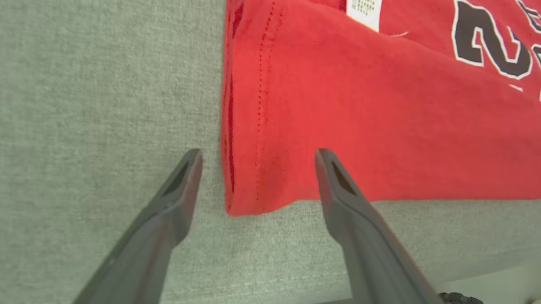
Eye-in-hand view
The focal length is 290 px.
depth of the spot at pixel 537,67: 0.209 m.
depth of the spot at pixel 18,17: 0.093 m.
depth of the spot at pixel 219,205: 0.124 m.
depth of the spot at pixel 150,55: 0.110 m.
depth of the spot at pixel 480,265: 0.209 m.
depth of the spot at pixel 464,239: 0.196 m.
